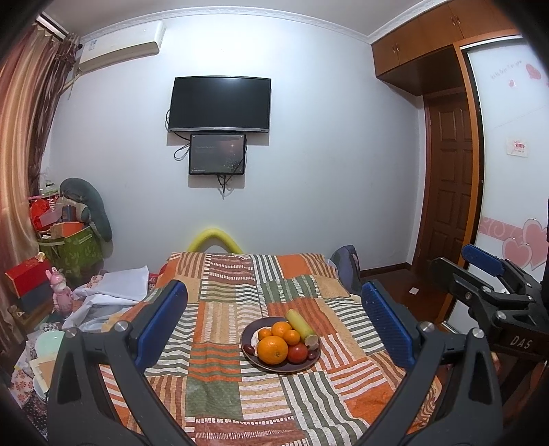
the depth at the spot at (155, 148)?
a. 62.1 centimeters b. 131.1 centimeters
b. 131.1 centimeters
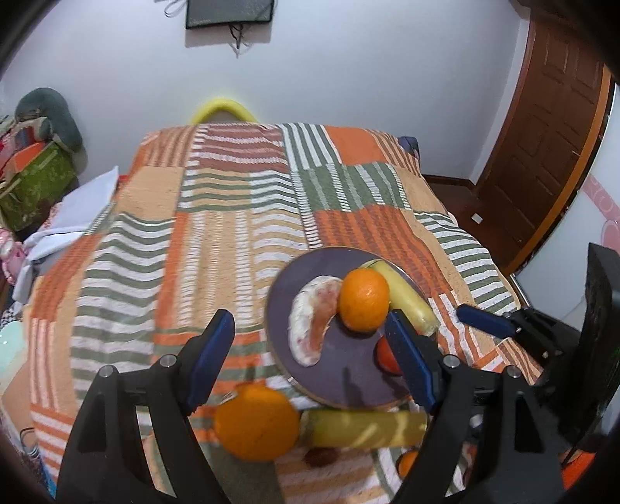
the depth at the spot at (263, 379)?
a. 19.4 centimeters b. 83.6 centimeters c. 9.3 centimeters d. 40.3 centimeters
a. 19.4 centimeters
